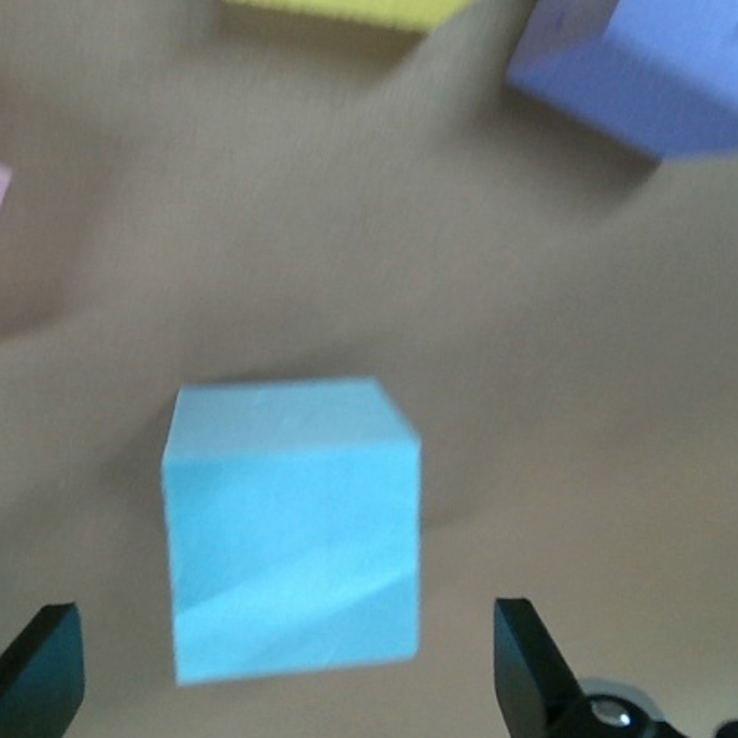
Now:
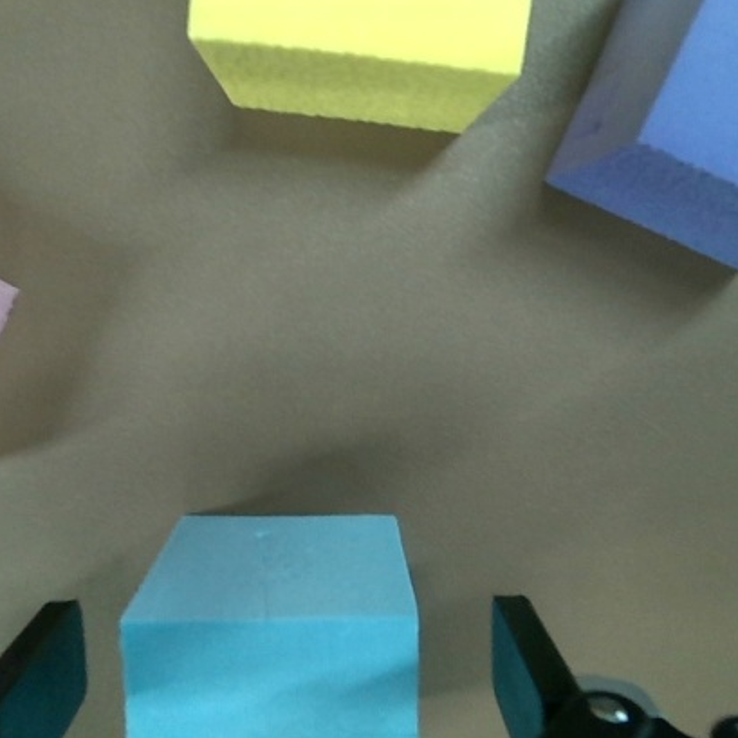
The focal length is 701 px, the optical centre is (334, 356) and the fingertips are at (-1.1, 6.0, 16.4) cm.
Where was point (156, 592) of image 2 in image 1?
[183, 441]
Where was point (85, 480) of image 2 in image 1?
[84, 360]
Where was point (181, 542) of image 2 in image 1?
[189, 407]
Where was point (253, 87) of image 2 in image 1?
out of view
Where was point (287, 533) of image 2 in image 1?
[282, 397]
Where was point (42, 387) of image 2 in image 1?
[38, 270]
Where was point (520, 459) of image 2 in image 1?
[477, 329]
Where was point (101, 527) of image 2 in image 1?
[101, 405]
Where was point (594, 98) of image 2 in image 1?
out of view
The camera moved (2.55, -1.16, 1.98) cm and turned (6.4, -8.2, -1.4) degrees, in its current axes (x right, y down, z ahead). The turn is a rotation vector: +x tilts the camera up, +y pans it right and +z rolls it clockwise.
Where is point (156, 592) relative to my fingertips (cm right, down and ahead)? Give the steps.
Same point in image 1: (183, 441)
Lens distortion: small
Corrected for the turn = (183, 441) rotated by (-6.4, 8.2, 1.4) degrees = (281, 517)
Parallax in x = 281 − 156 = 125 px
Pixels from centre = 281 − 334 = -53 px
Depth = (focal length × move right − pixels from centre × move ahead) / parallax = (701 × 2.55 − (-53) × 1.98) / 125 = (1787.55 − (-104.94)) / 125 = 1892.49 / 125 = 15.1 cm
Right of the camera = (x − centre x) × depth / focal length = (156 − 334) × 15.1 / 701 = -3.8 cm
Down from the camera = (y − centre y) × depth / focal length = (592 − 356) × 15.1 / 701 = 5.1 cm
From the fingertips = (right, down, depth) − fingertips = (-3.8, 5.1, 15.1) − (-1.1, 6.0, 16.4) = (-2.7, -0.9, -1.3) cm
Would the fingertips close on that exact spot? maybe
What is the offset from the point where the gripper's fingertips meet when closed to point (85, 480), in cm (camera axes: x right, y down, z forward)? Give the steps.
Same point in image 1: (84, 360)
Lens distortion: small
Corrected for the turn = (84, 360) rotated by (-6.4, 8.2, 1.4) degrees = (190, 432)
Parallax in x = 190 − 85 = 105 px
Pixels from centre = 190 − 334 = -144 px
Depth = (focal length × move right − pixels from centre × move ahead) / parallax = (701 × 2.55 − (-144) × 1.98) / 105 = (1787.55 − (-285.12)) / 105 = 2072.67 / 105 = 19.7 cm
Right of the camera = (x − centre x) × depth / focal length = (85 − 334) × 19.7 / 701 = -7.0 cm
Down from the camera = (y − centre y) × depth / focal length = (480 − 356) × 19.7 / 701 = 3.5 cm
From the fingertips = (right, down, depth) − fingertips = (-7.0, 3.5, 19.7) − (-1.1, 6.0, 16.4) = (-5.9, -2.5, 3.3) cm
Would the fingertips close on that exact spot? no
